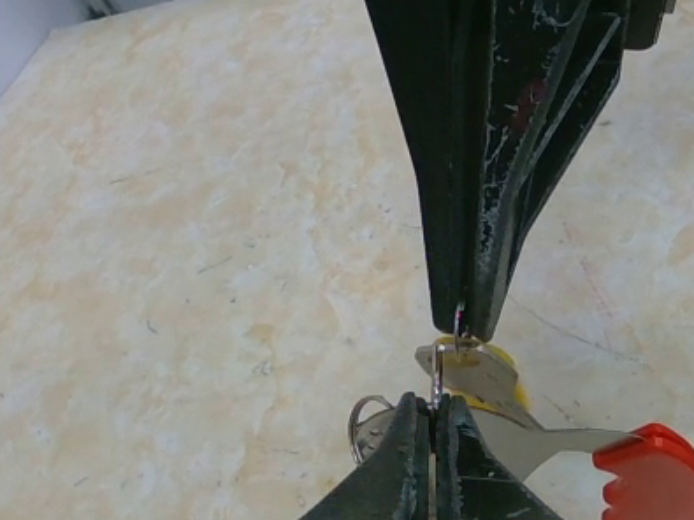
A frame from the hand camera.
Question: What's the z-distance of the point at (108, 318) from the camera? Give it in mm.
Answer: The point at (108, 318) sits about 469 mm away.

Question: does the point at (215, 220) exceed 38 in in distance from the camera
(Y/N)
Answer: N.

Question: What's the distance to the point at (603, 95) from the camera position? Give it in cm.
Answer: Around 16.6 cm.

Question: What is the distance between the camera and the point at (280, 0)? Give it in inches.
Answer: The depth is 26.5 in.

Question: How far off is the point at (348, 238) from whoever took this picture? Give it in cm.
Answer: Roughly 42.7 cm.

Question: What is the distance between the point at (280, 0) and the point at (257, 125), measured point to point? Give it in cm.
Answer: It's about 18.4 cm.

